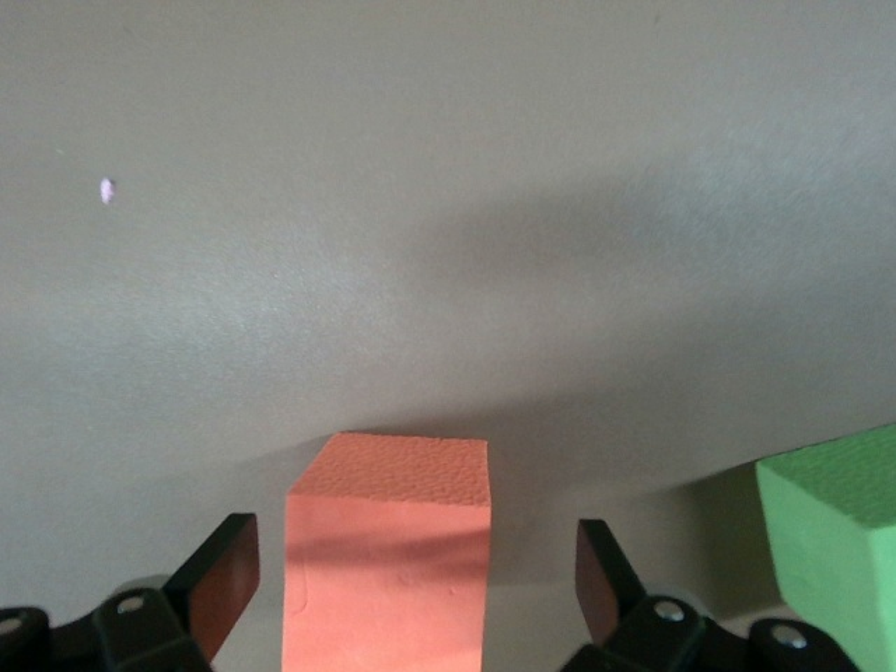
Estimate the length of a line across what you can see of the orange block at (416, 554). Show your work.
True size ≈ 5.8 cm
Edges: (286, 552), (488, 556)
Apparent size = sqrt((488 - 286)^2 + (556 - 552)^2) = 202 px
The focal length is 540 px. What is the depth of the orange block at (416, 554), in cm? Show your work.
Depth = focal length * true size / apparent size = 540 * 5.8 / 202 = 15.5 cm
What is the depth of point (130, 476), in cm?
21.3
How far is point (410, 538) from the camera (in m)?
0.154
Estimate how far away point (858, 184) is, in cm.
19.7
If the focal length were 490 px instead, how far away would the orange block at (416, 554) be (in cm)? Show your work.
Depth = focal length * true size / apparent size = 490 * 5.8 / 202 = 14.1 cm
